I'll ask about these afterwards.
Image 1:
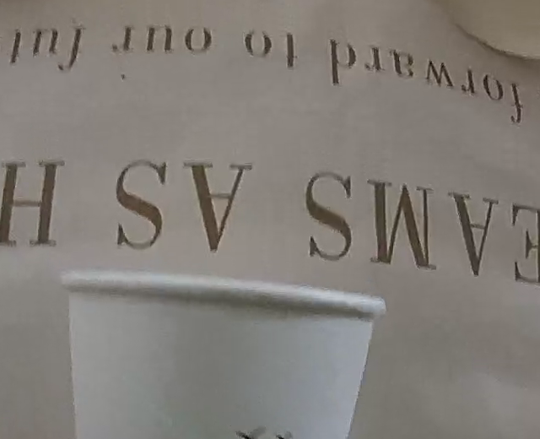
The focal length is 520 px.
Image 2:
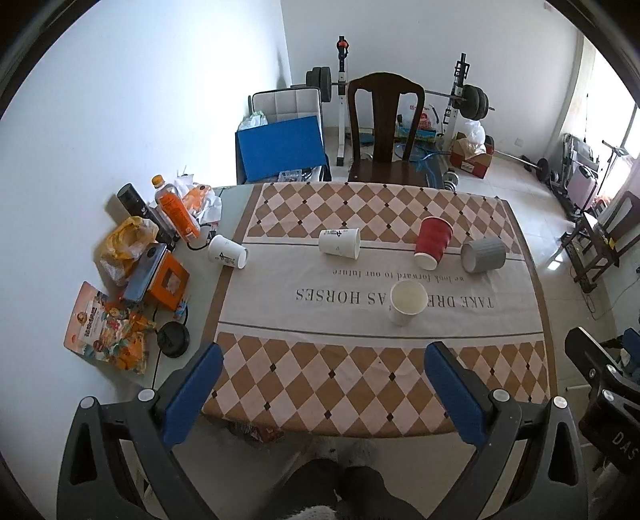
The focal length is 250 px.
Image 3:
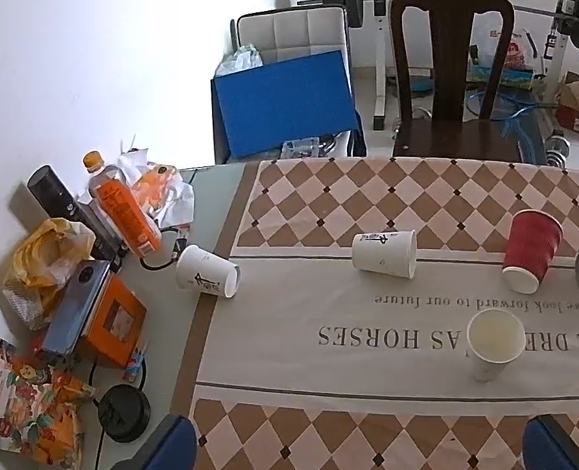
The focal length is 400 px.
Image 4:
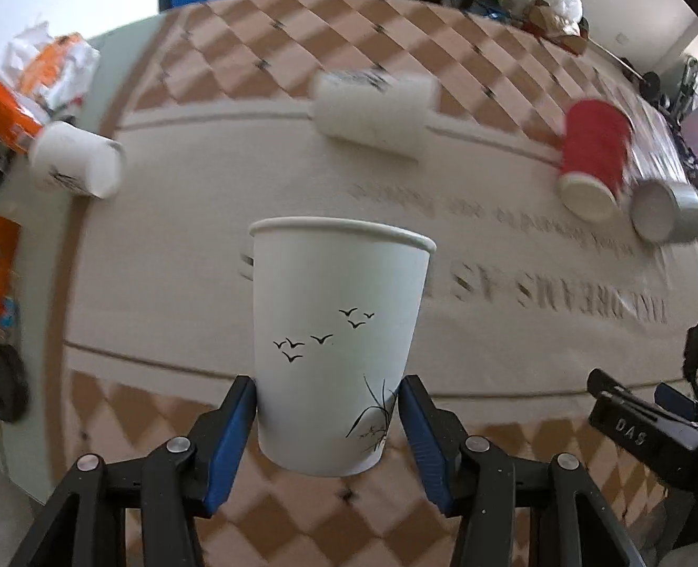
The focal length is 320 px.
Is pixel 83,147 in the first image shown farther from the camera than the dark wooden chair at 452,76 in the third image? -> no
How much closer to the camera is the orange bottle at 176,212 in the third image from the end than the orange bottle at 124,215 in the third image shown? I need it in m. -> 0.09
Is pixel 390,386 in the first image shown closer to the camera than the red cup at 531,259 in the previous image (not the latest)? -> yes
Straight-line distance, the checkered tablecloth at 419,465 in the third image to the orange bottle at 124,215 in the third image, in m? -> 0.60
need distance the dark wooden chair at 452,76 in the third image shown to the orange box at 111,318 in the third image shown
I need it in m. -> 1.28
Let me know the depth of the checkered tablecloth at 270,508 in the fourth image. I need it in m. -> 0.20
